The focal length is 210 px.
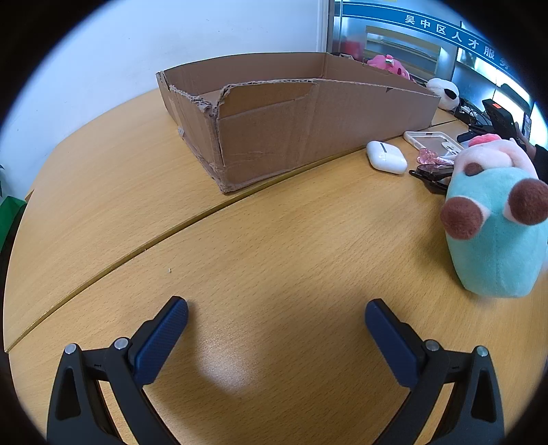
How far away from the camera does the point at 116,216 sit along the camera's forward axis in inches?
5.80

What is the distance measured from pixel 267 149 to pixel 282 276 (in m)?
0.083

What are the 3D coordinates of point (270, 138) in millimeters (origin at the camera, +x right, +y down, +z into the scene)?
(-3, -62, 125)

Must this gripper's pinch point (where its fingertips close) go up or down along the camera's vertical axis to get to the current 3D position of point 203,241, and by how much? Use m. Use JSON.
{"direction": "up", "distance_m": 0.031}

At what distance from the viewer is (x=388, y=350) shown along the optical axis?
0.245 ft

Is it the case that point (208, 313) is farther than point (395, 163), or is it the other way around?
point (395, 163)

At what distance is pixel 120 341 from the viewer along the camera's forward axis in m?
0.062

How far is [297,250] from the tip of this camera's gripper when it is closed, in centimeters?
3.0

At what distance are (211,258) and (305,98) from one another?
11.5 centimetres

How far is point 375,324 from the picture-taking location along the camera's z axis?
9.1 centimetres

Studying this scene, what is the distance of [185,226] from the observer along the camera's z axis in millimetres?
144

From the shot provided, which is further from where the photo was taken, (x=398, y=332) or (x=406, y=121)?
(x=406, y=121)

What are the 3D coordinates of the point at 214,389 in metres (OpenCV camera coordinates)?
(-0.031, 0.078, 0.084)

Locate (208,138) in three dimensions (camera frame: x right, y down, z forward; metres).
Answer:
(-0.038, -0.056, 0.108)

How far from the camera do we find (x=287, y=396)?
0.083 meters

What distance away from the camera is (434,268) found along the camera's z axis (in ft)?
0.407

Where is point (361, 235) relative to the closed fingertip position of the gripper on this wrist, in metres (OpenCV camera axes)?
(0.061, -0.035, 0.011)

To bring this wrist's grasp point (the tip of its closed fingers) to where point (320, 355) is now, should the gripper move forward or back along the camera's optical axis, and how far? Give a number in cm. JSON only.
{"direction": "back", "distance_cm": 3.5}

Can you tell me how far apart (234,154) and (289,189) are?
60 millimetres

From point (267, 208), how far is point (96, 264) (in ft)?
0.474

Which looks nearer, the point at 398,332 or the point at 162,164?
the point at 398,332

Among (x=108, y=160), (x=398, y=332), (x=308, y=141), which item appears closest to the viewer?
(x=398, y=332)

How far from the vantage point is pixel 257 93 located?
0.290 feet

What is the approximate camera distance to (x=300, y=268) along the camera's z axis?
4.97 inches

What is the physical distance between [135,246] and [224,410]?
12.4cm

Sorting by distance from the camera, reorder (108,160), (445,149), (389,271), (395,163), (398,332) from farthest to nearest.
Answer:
(445,149) → (108,160) → (395,163) → (389,271) → (398,332)

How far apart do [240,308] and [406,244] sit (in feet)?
0.410
